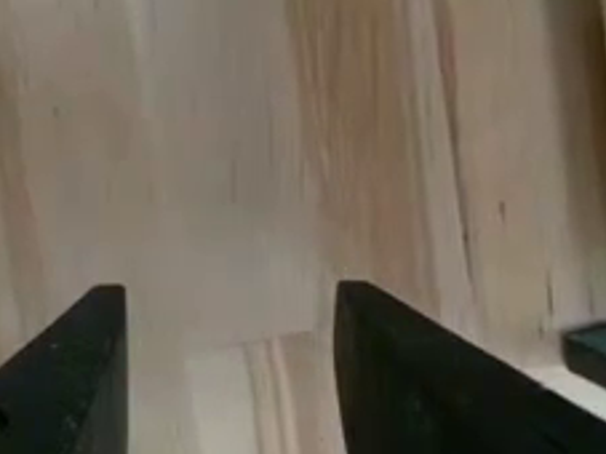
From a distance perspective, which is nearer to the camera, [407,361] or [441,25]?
[407,361]

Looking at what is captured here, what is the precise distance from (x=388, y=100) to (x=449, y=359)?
17.8 centimetres

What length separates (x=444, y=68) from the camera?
26.1 centimetres

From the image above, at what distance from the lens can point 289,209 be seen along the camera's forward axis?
0.252 metres

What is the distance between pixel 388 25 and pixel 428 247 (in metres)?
0.066

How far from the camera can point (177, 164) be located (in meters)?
0.239

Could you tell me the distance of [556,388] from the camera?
0.939 feet

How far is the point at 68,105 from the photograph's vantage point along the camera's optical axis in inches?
8.95

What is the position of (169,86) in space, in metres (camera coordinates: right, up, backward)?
(-0.037, 0.039, -0.236)

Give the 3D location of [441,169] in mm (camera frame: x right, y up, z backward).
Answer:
(40, 17, -265)

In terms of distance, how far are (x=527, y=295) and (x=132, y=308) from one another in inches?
4.77

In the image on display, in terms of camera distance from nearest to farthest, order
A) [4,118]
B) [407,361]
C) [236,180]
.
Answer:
[407,361] → [4,118] → [236,180]

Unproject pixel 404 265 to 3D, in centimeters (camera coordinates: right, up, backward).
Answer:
(2.8, -1.1, -26.5)

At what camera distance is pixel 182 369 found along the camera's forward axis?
0.811 ft

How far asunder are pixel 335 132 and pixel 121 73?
6.4 centimetres

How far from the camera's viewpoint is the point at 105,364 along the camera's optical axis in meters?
0.080

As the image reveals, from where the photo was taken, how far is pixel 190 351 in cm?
24.7

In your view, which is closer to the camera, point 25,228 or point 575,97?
point 25,228

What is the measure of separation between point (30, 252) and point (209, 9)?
3.28 inches

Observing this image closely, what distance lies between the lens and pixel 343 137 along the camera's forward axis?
0.833 feet

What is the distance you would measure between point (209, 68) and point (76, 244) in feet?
0.202

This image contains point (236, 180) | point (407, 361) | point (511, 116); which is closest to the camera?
point (407, 361)

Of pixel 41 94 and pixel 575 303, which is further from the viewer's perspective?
pixel 575 303
